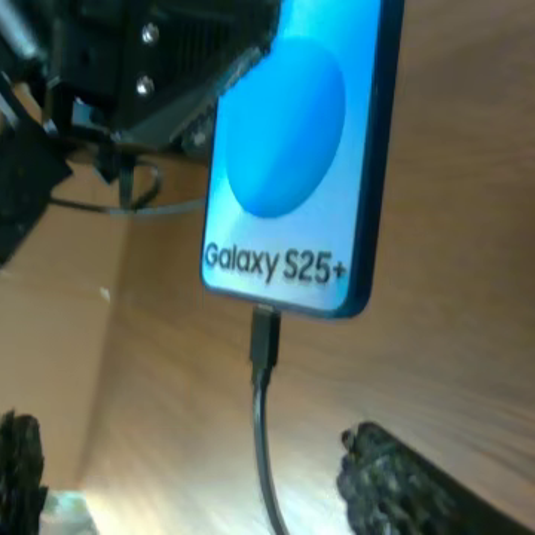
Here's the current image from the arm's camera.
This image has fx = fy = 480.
> Teleop check: in the wrist view, should I jog up or down to line up with the phone at column 302, row 128, and how far?
Options: down 4.8 cm | up 4.8 cm
up 4.8 cm
> Teleop check — nudging the hand 20 cm forward, would it still be short of the phone at column 302, row 128?
Options: No | Yes
No
> Sideways adjustment for the phone at column 302, row 128?
Options: left 3.1 cm | right 3.1 cm
right 3.1 cm
